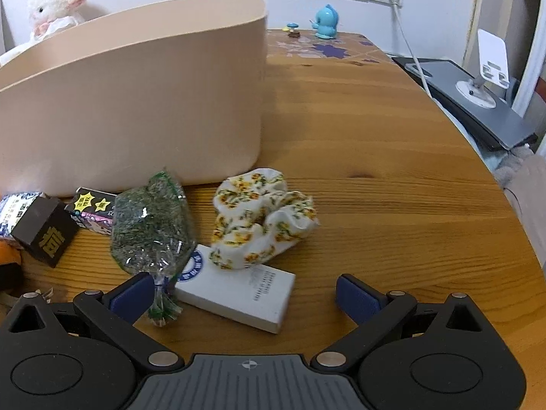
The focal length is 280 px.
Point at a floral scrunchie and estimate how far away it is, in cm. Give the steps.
Pixel: (262, 221)
Edges: (213, 231), (313, 199)
Apparent size = √((313 − 213)² + (231 − 199)²) = 105 px
Physical size ≈ 6.0 cm
Distance from the camera = focal length × physical size / apparent size = 280 × 6.0 / 105 = 16.0 cm
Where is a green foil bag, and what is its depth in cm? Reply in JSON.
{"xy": [154, 225], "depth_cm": 15.9}
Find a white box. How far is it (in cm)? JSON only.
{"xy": [240, 295], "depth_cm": 14.1}
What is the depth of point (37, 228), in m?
0.154
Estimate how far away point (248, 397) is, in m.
0.046
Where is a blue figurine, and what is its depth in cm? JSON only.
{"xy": [325, 20], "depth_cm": 43.7}
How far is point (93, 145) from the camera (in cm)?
16.1
